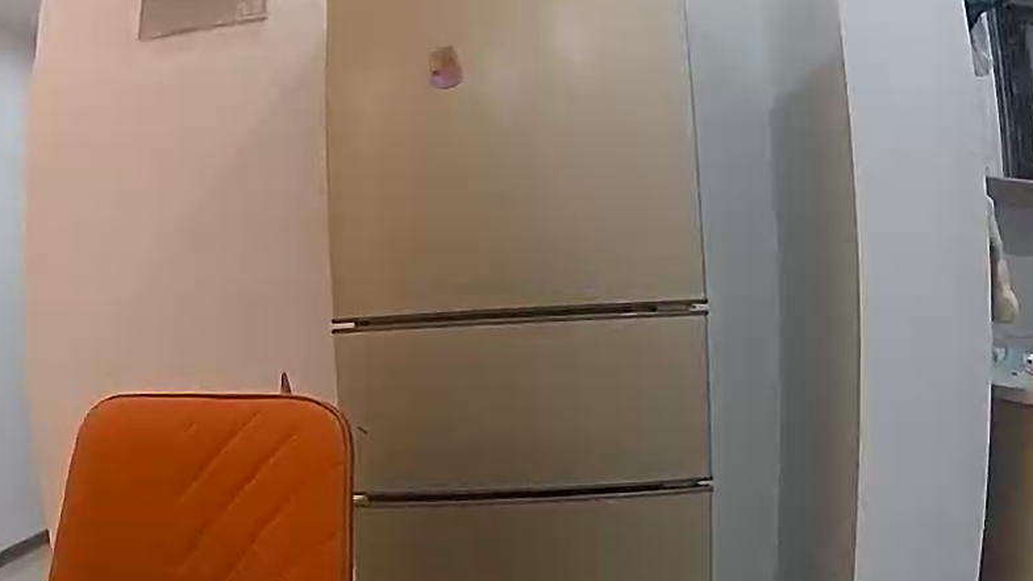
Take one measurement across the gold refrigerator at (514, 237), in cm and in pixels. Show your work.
Real size ≈ 51.3 cm
Edge pixels: (330, 244), (700, 231)
Size in the image = √((700 − 330)² + (244 − 231)²) = 370 px
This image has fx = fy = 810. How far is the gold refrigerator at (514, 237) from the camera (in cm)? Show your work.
Depth = focal length × real size ÷ size in the image = 810 × 51.3 ÷ 370 = 112.3 cm
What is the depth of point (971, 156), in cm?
113.2
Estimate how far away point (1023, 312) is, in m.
1.574
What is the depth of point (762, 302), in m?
1.604
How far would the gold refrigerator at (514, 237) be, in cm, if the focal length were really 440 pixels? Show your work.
Depth = focal length × real size ÷ size in the image = 440 × 51.3 ÷ 370 = 61.0 cm
